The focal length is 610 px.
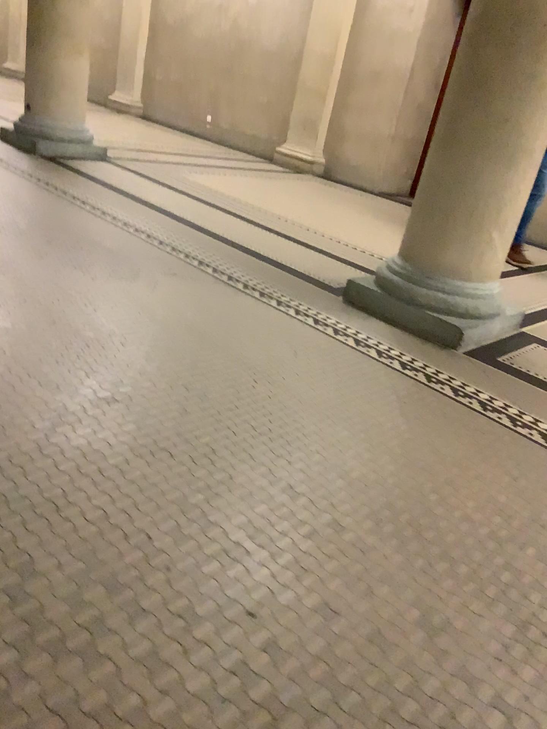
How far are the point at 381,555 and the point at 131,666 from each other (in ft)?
2.16

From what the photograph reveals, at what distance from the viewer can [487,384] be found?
2.61 m

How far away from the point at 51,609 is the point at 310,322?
1.98 metres

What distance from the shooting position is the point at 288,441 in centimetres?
188

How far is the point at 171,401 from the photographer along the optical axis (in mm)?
1952

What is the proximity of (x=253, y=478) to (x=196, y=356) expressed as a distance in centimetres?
75

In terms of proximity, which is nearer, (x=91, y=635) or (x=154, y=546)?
(x=91, y=635)

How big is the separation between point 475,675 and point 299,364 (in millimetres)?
1390

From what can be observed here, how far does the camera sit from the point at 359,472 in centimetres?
179

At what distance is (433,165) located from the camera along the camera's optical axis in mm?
2957

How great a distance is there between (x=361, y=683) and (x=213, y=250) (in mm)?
3001

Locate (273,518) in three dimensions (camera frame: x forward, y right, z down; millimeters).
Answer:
(1523, 2, 406)

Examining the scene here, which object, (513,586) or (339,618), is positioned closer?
(339,618)

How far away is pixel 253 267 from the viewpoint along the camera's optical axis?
360cm

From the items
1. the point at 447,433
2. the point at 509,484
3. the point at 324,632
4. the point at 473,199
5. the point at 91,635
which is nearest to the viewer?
the point at 91,635

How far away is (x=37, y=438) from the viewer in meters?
1.63

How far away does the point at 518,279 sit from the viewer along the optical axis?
428 cm

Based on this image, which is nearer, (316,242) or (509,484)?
(509,484)

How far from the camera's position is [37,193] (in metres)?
4.28

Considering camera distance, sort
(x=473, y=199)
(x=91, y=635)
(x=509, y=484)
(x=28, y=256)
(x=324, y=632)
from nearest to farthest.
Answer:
1. (x=91, y=635)
2. (x=324, y=632)
3. (x=509, y=484)
4. (x=473, y=199)
5. (x=28, y=256)

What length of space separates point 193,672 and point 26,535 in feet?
1.61

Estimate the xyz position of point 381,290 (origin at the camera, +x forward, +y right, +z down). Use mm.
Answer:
(3199, 576, -349)

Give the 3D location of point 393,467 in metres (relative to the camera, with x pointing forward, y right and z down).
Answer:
(1.86, 0.37, 0.34)
